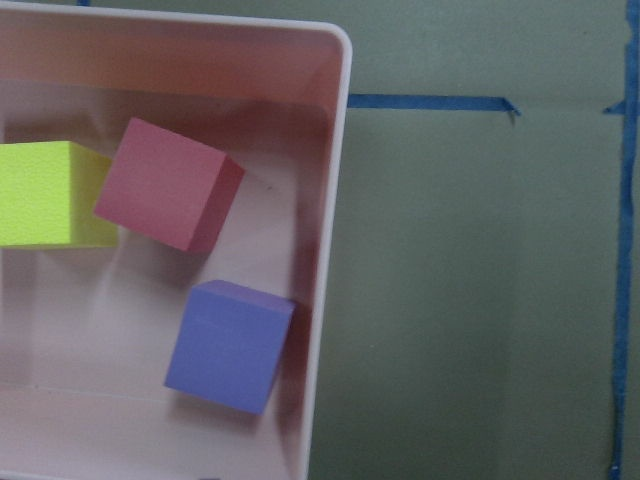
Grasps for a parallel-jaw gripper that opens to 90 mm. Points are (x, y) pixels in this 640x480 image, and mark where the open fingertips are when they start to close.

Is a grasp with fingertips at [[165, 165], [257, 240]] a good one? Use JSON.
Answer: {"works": false, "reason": "finger_hits_object"}

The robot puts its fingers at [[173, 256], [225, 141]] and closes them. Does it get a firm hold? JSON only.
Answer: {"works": true}

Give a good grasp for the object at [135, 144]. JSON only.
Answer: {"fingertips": [[152, 248], [193, 128]]}

